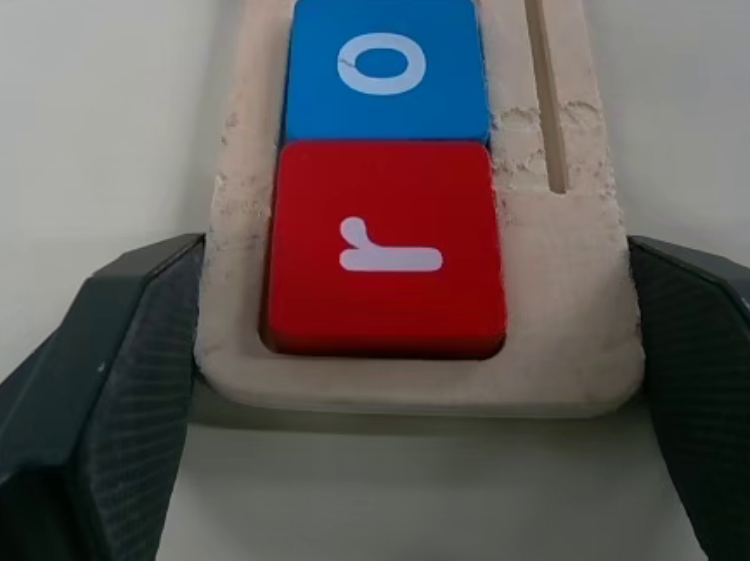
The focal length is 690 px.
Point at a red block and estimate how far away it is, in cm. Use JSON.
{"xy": [385, 245], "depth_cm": 9.1}
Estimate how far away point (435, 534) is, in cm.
8.8
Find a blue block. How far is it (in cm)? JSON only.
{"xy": [387, 68], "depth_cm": 10.7}
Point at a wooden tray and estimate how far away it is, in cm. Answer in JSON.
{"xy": [568, 293], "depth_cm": 9.3}
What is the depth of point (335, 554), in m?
0.087
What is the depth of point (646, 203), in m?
0.114
